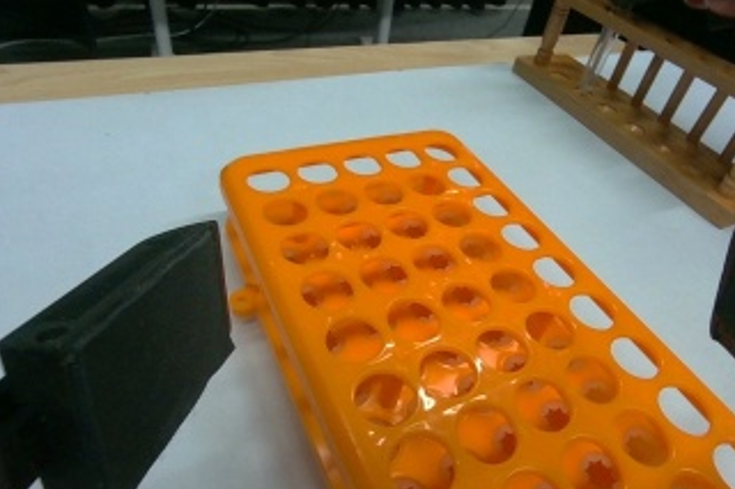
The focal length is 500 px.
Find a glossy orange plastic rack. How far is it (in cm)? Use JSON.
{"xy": [485, 382], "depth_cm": 15.9}
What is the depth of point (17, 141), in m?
0.276
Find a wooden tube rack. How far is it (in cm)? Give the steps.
Location: (708, 177)
Edge pixels: (629, 160), (689, 44)
Size in pixels = sqrt((689 - 629)^2 + (160 - 44)^2) = 131 px
Actual size: about 9.0 cm
Distance from the camera = focal length * actual size / size in pixels = 500 * 9.0 / 131 = 34.4 cm
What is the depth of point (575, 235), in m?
0.306
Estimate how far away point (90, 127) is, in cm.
29.8
